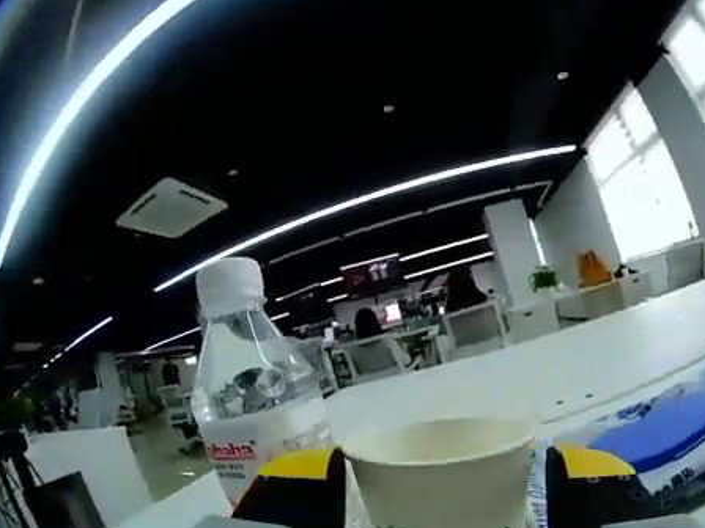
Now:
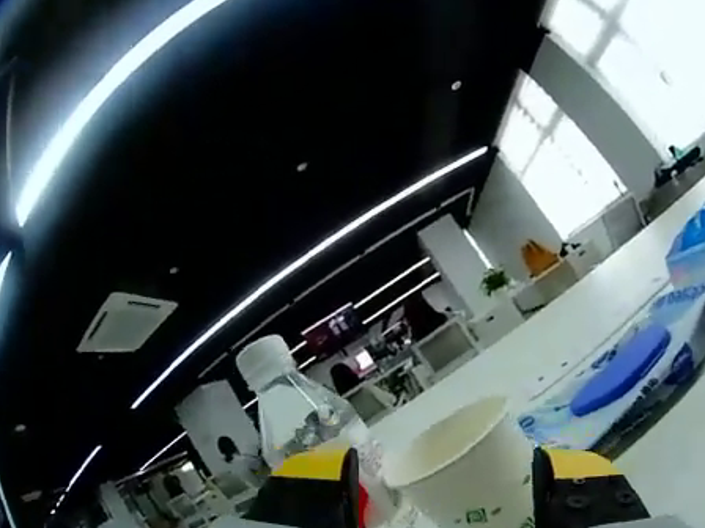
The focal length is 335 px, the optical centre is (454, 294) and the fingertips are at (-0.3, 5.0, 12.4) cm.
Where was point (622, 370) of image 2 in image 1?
[655, 442]
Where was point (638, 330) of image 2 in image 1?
[683, 392]
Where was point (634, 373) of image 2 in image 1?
[668, 451]
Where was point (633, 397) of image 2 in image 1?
[659, 482]
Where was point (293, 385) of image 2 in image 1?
[249, 329]
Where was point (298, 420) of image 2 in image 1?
[229, 374]
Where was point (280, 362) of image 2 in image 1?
[243, 293]
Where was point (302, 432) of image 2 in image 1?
[225, 391]
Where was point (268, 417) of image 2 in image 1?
[212, 355]
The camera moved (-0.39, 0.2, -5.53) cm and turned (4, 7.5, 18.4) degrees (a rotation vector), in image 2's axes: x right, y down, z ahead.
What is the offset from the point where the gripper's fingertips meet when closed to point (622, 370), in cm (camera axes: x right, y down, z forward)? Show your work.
In image 1: (655, 442)
Lens distortion: too large to triangulate
Depth ≈ 23.5 cm
Right of the camera ≈ 13.3 cm
Down from the camera ≈ 6.0 cm
From the fingertips = (right, down, depth) - fingertips = (13.3, 6.0, 23.5) - (-0.3, 5.0, 12.4) = (13.6, 1.0, 11.1) cm
Between the fingers? no
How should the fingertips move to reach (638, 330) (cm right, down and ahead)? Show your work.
In image 1: (683, 392)
Lens distortion: too large to triangulate
Depth ≈ 28.8 cm
Right of the camera ≈ 17.9 cm
Down from the camera ≈ 3.6 cm
From the fingertips = (right, down, depth) - fingertips = (17.9, 3.6, 28.8) - (-0.3, 5.0, 12.4) = (18.2, -1.4, 16.4) cm
Between the fingers? no
